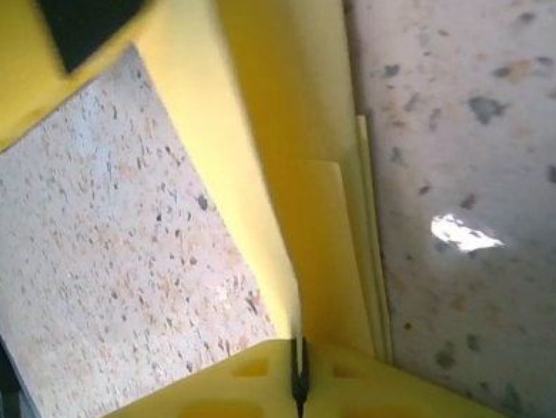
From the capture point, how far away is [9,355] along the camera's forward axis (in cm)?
34.4

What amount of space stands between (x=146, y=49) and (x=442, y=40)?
0.062 meters

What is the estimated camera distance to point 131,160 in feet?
0.483

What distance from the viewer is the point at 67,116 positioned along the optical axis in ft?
0.592

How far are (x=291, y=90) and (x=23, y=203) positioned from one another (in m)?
0.200

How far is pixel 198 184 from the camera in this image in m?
0.121

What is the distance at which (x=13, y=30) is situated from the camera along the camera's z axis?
0.079m

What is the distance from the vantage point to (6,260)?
0.301m

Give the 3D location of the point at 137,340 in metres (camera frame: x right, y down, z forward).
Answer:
(-0.041, 0.038, 0.169)

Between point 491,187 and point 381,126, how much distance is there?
1.8 centimetres

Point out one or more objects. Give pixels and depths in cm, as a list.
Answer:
- speckled table [549,102]: 5.8 cm
- folded yellow paper [257,59]: 8.6 cm

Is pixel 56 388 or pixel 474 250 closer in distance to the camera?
pixel 474 250

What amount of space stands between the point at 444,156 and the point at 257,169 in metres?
0.032

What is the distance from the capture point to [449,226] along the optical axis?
0.072m

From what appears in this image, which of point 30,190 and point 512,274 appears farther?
point 30,190

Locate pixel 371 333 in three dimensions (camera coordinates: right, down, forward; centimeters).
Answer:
(1.4, 1.9, 8.5)

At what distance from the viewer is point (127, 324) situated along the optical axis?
173 mm

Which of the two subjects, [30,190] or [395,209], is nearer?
[395,209]
